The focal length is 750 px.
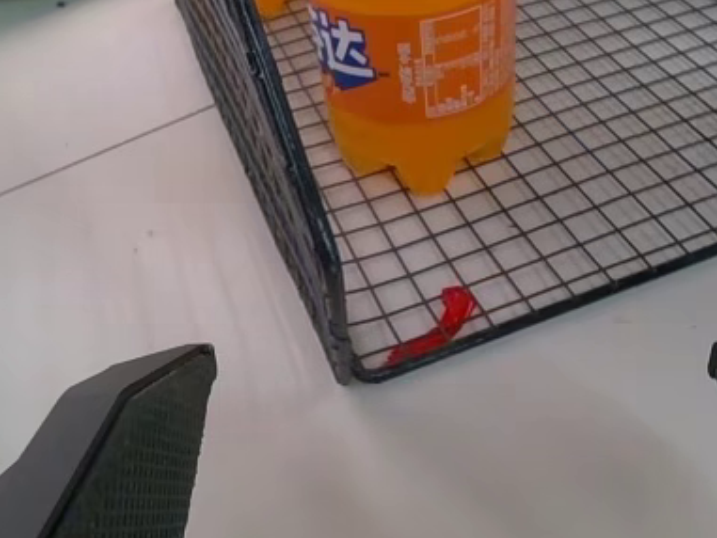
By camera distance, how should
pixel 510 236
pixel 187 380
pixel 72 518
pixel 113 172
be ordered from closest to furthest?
1. pixel 72 518
2. pixel 187 380
3. pixel 510 236
4. pixel 113 172

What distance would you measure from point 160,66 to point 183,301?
133 millimetres

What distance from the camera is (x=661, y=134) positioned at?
0.253 meters

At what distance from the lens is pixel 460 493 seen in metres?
0.173

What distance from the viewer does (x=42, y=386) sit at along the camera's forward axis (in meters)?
0.216

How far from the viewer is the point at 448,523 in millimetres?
168

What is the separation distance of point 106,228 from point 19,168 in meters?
0.055

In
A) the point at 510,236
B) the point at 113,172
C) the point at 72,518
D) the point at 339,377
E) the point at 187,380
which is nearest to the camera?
the point at 72,518

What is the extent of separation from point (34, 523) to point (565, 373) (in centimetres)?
15.4

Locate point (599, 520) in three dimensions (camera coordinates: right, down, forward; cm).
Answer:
(5.4, 5.7, 16.3)

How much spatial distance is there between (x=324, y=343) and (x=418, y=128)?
7.1 centimetres

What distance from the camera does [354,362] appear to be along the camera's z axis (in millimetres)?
202

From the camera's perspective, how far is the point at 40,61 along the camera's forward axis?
1.088 ft

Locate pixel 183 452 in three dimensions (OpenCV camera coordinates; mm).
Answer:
(-22, 23, 93)

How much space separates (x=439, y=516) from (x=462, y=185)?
11.9 cm

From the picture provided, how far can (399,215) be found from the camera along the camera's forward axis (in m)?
0.245

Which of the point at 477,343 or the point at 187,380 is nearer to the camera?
the point at 187,380

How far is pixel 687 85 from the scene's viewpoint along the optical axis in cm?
26.9

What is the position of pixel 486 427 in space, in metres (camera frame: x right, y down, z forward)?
(0.032, 0.040, 0.185)

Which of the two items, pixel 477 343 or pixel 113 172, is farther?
pixel 113 172

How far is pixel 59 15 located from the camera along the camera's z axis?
1.168ft

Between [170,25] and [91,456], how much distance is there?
0.303m

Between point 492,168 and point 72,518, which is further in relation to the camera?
point 492,168
